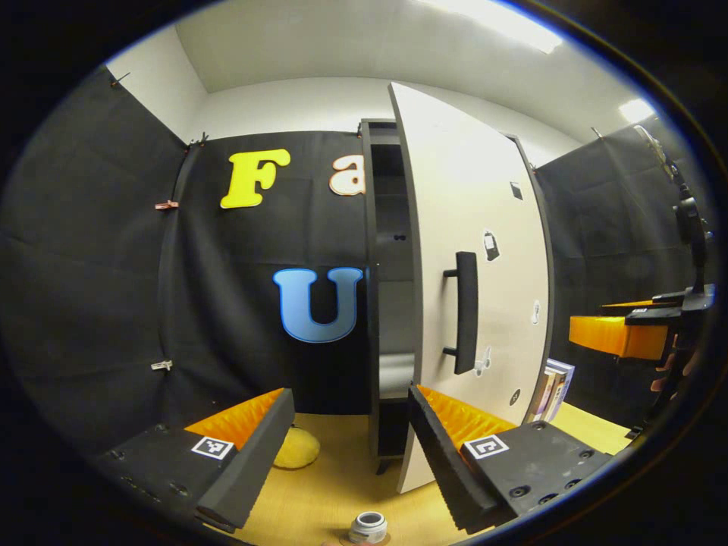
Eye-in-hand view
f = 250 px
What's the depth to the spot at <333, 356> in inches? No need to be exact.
32 in

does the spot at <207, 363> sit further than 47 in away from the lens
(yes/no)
No

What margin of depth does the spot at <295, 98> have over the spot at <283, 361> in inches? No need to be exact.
6 in

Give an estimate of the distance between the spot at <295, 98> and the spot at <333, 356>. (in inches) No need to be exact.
57 in

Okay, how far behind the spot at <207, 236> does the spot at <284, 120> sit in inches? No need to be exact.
5 in

